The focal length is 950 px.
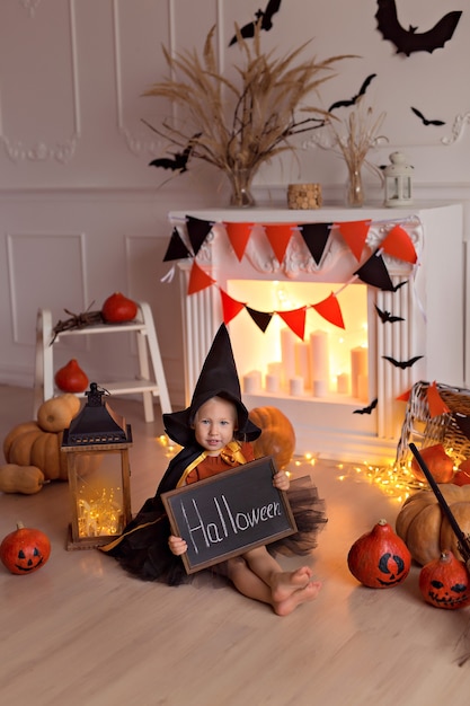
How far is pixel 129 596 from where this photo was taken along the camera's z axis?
2.65 m

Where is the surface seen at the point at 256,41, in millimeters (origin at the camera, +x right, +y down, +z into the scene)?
(88, -1284, 3904)

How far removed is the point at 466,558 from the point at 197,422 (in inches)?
32.7

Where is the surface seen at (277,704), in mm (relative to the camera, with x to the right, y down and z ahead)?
(94, 772, 2082)

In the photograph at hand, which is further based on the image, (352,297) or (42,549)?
(352,297)

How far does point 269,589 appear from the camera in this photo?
8.38ft

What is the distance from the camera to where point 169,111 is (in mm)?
4426

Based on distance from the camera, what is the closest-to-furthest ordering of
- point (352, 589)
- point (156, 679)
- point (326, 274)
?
1. point (156, 679)
2. point (352, 589)
3. point (326, 274)

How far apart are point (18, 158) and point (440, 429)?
2811 millimetres

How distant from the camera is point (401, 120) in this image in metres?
3.86

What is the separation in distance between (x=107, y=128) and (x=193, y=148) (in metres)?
0.54

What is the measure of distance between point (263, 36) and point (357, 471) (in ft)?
6.33

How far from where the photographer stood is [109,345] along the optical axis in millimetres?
4930

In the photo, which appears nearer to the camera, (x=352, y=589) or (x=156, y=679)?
(x=156, y=679)

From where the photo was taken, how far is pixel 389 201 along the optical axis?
367 centimetres

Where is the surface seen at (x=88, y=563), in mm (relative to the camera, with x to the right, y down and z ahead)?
(-444, 637, 2869)

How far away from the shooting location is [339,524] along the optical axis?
10.1 feet

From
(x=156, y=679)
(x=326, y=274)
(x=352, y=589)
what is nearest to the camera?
(x=156, y=679)

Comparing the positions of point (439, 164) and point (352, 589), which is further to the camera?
point (439, 164)

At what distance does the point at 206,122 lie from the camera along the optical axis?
4.10m

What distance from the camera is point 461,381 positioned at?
3.86m

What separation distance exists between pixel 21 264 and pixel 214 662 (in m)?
3.34

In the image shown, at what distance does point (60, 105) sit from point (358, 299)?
6.22ft
